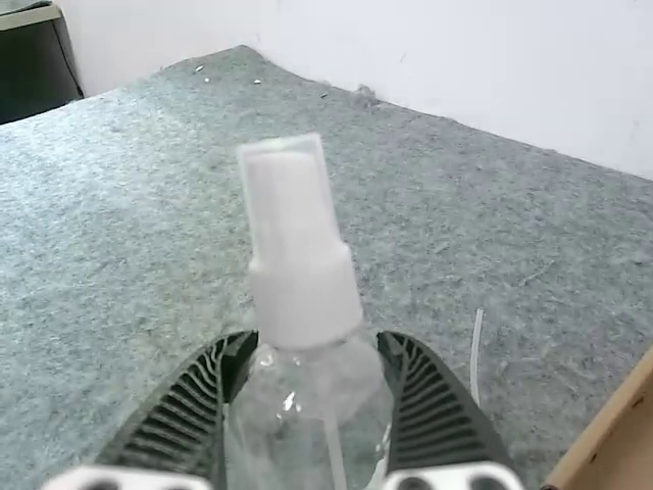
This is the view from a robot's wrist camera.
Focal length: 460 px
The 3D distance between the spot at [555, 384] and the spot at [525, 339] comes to 3.4 centimeters.
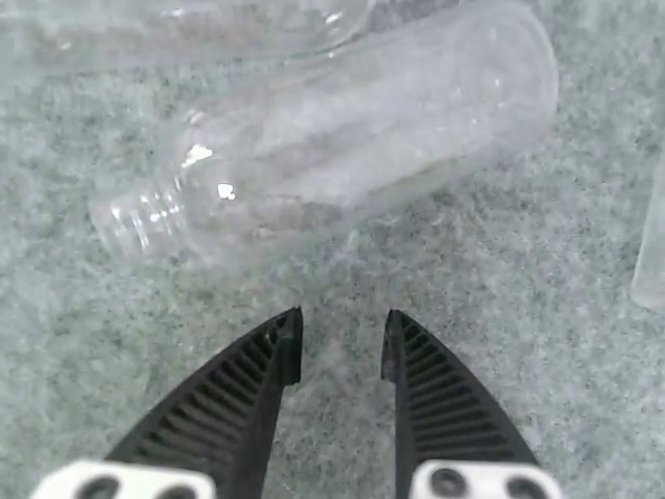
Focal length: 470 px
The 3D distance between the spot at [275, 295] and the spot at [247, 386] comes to 3.8 centimeters.
